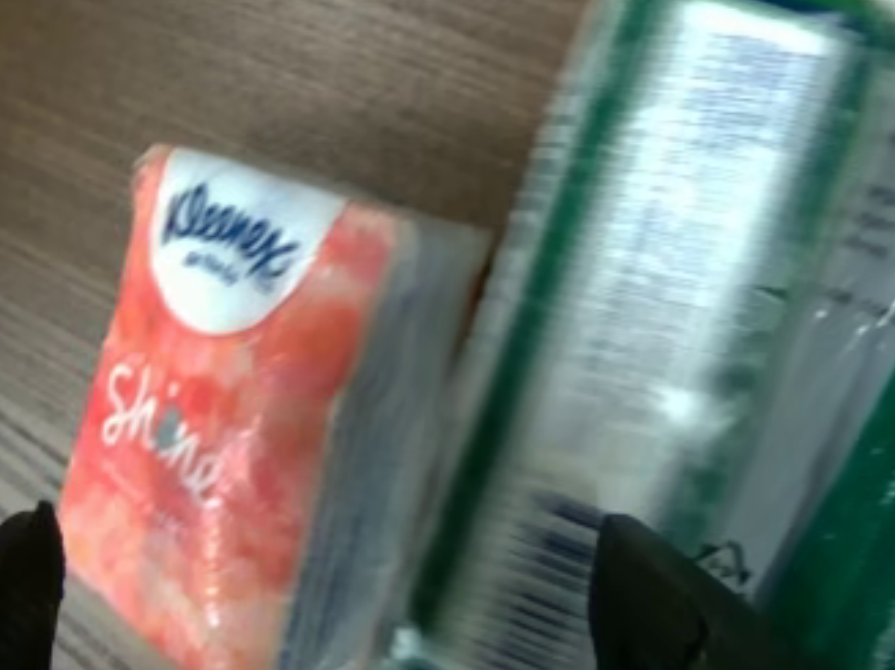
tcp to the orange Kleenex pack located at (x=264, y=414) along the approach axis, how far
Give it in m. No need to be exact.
0.03 metres
